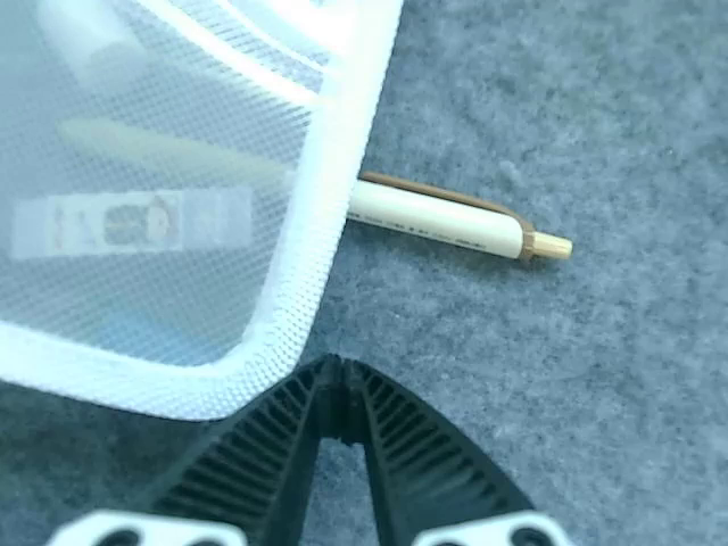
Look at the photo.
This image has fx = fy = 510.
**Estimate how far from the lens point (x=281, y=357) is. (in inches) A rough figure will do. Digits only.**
5

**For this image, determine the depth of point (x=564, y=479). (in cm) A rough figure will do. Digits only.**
13

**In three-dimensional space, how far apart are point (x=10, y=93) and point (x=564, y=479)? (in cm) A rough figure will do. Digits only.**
17

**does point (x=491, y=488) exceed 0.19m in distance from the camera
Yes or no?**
no

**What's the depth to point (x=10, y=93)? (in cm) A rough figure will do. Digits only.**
13

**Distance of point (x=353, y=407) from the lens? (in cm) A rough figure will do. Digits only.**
11

